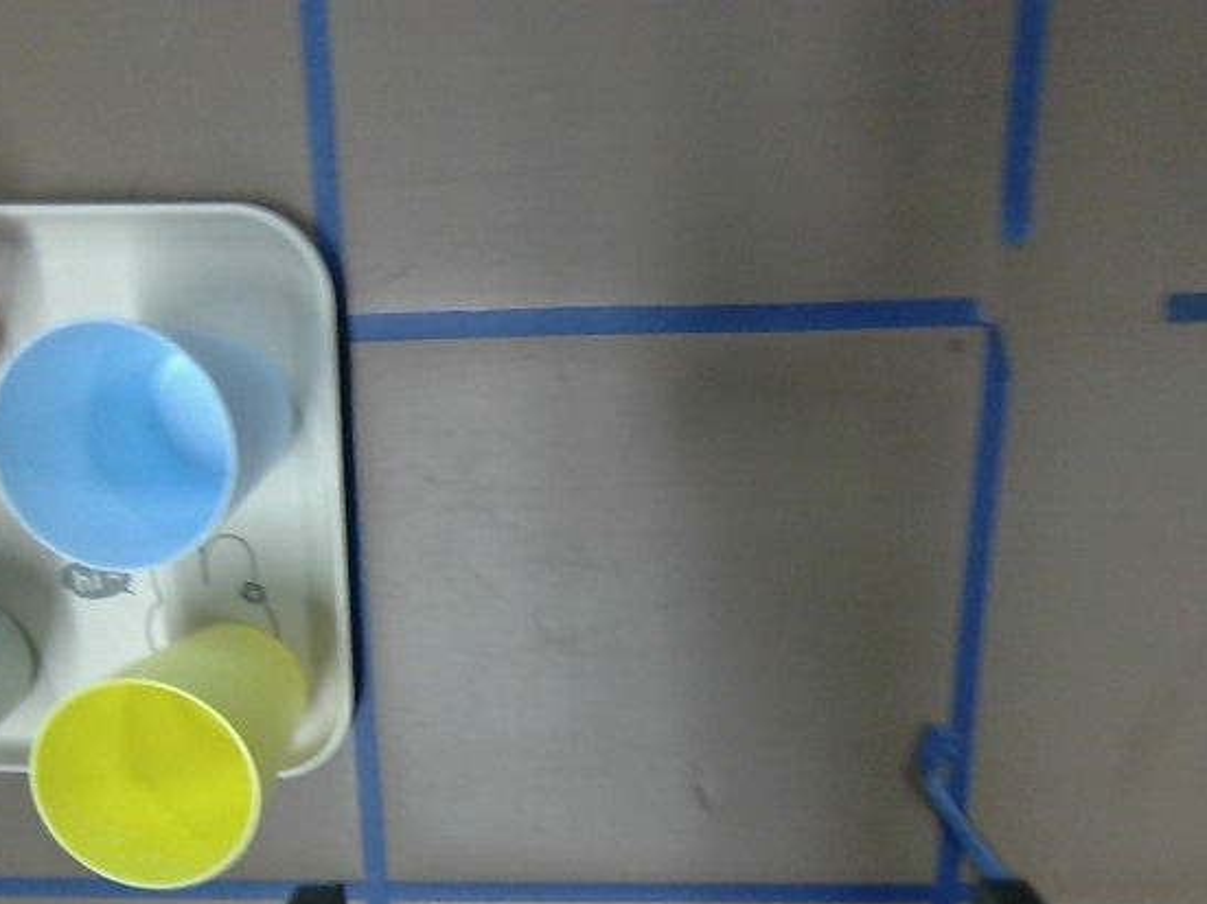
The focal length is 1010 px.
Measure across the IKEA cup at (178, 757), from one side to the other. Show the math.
True size: about 7.3 cm
Edge pixels: (129, 665), (233, 860)
Size in the image = sqrt((233 - 129)^2 + (860 - 665)^2) = 221 px
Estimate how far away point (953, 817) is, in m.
0.408
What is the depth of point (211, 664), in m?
0.353
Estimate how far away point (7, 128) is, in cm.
36.3
